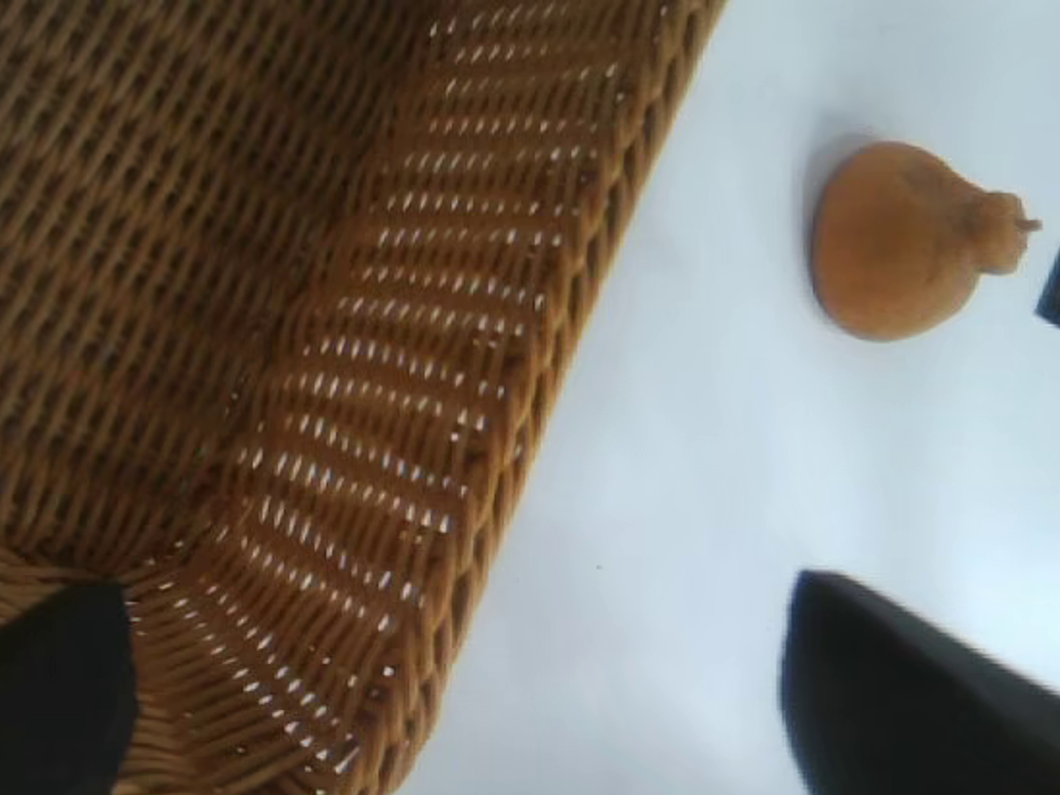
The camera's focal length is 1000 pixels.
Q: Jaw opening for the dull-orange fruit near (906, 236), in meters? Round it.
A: 0.07 m
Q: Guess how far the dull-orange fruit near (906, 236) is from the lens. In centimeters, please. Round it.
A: 38 cm
